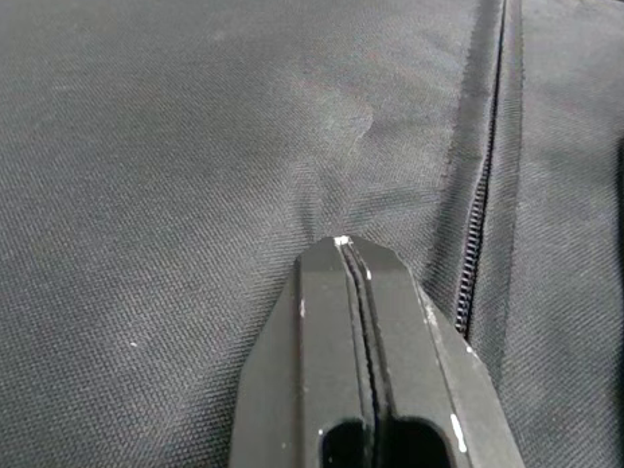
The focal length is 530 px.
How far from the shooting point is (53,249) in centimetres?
9.5

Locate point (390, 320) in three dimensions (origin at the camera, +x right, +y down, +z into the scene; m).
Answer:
(0.010, 0.011, 0.070)

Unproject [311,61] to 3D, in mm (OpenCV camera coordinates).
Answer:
(0, -48, 144)

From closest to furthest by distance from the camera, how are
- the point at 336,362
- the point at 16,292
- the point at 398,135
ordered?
the point at 336,362
the point at 16,292
the point at 398,135

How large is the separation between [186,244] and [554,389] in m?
0.07

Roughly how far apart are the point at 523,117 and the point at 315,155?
0.06 meters

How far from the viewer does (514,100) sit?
5.78 inches

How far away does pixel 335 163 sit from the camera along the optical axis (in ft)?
0.39

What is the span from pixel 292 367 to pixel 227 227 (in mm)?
42

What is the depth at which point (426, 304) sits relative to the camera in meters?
0.07

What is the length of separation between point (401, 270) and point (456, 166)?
0.174ft

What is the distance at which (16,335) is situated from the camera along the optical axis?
8.5cm

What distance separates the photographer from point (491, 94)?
14.2 cm

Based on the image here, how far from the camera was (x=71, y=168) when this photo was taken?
0.364 feet

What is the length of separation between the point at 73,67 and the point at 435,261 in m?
0.11

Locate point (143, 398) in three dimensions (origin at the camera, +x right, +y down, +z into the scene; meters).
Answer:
(-0.025, 0.024, 0.079)

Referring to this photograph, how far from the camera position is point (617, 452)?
3.36 inches

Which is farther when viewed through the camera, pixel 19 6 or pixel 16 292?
pixel 19 6

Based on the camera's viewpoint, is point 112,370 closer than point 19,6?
Yes

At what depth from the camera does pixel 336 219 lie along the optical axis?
108mm

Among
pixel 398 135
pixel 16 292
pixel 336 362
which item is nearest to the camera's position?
pixel 336 362

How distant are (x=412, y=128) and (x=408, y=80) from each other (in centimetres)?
2.2
